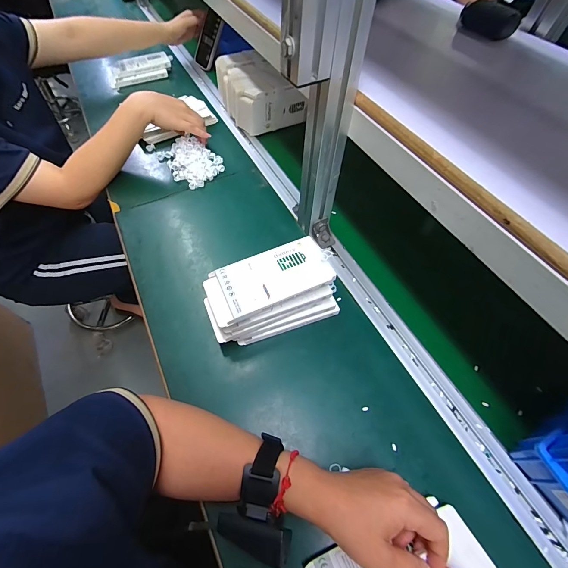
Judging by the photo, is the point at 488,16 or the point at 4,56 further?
the point at 4,56

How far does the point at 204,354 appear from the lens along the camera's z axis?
1.356ft

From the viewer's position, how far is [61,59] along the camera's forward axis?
27.58 inches

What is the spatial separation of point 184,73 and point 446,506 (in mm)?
1046

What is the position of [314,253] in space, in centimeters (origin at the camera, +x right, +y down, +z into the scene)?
(3.9, -4.1, 41.1)

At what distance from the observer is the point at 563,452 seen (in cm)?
30.7

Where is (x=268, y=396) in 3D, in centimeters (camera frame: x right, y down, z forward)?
(-2.3, 14.8, 40.3)

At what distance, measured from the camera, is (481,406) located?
408mm

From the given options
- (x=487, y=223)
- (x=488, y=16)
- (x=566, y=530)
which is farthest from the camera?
(x=488, y=16)

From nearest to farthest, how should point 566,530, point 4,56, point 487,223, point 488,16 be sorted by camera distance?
point 487,223 → point 566,530 → point 488,16 → point 4,56

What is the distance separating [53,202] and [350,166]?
2.219 feet

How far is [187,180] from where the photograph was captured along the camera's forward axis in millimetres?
592

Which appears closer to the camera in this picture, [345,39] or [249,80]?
[345,39]

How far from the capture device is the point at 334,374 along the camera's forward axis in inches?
16.46

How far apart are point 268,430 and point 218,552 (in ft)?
0.411

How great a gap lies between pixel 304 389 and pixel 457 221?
266mm

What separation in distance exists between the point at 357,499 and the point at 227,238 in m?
0.399

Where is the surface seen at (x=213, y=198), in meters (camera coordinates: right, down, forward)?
(-0.138, -0.164, 0.575)

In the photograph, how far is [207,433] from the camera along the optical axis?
0.316 meters

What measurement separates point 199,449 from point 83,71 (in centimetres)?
98.3

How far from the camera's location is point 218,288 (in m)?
0.385

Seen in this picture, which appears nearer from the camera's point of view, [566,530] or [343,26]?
[343,26]

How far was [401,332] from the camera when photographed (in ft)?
1.493
